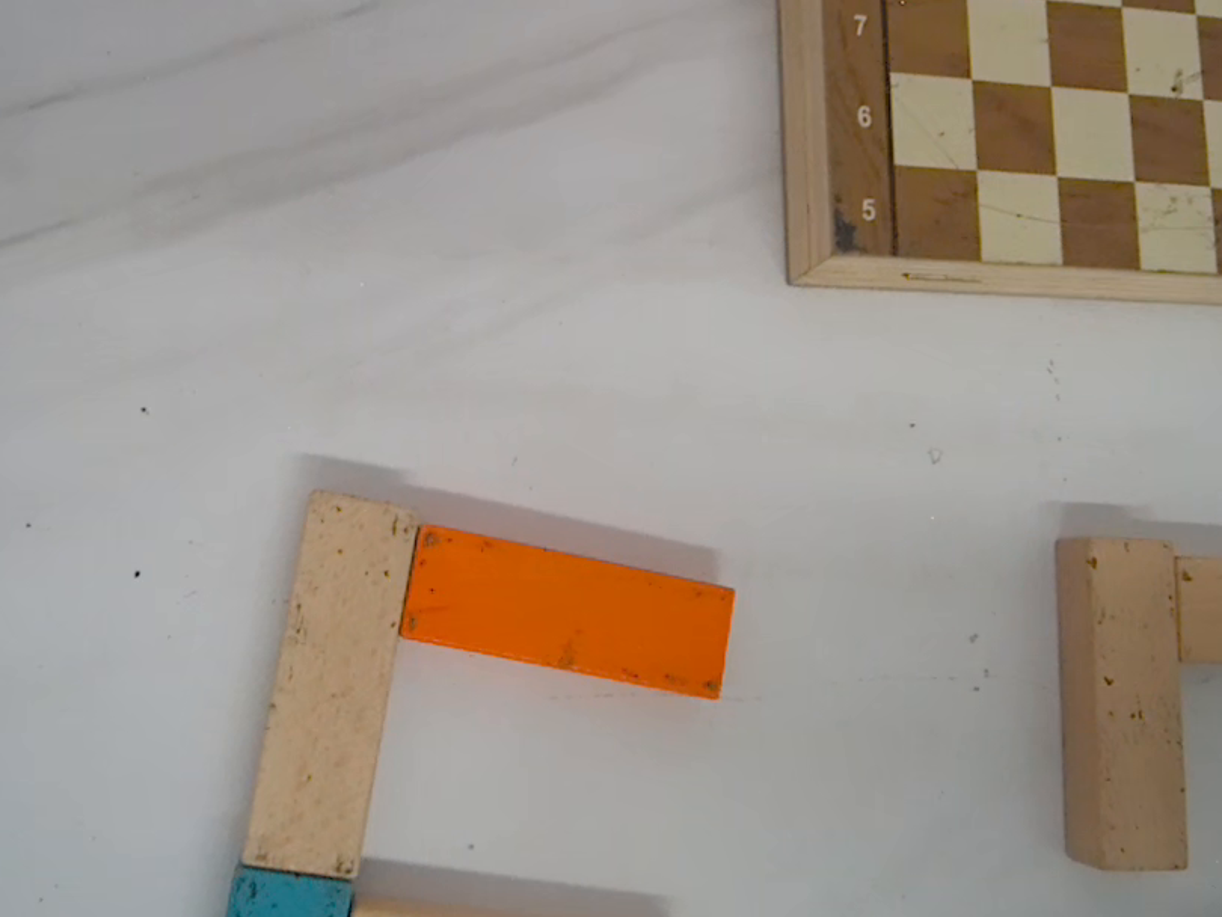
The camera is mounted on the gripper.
1. How long does the orange block near x=512, y=602 measure from end to end?
about 8.8 centimeters
